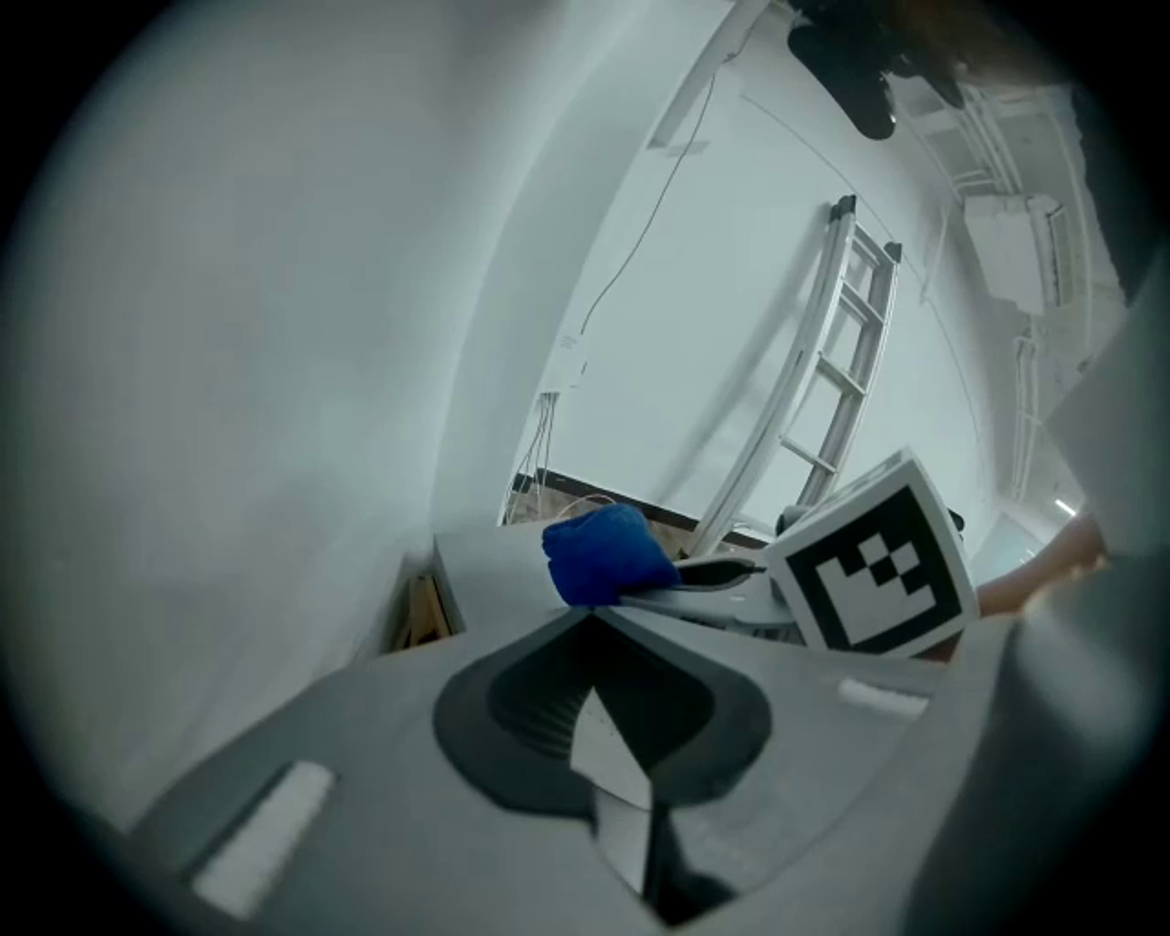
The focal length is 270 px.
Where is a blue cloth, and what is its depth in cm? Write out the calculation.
Position in the image: (604, 554)
Opposite edges: (596, 511), (621, 593)
Apparent size = sqrt((621 - 596)^2 + (593 - 511)^2) = 86 px
Real size: about 6.1 cm
Depth = focal length * real size / apparent size = 270 * 6.1 / 86 = 19.2 cm
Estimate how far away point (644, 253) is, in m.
0.87
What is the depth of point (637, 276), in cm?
90.8
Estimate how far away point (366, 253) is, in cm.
11.6
